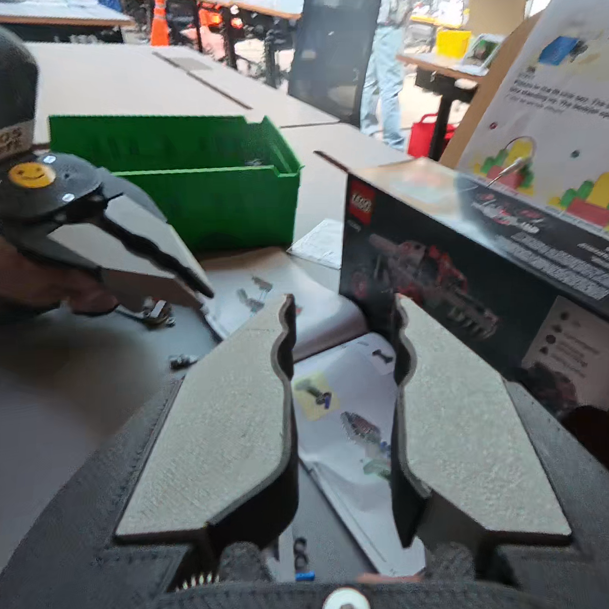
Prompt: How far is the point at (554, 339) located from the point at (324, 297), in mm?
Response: ~233 mm

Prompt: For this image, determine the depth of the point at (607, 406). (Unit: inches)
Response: ~8.2 in

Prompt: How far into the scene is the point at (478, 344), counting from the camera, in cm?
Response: ~27.8 cm

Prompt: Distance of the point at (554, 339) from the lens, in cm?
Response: ~22.6 cm

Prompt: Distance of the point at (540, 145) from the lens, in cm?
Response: ~36.1 cm

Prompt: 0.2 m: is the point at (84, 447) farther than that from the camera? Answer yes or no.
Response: yes

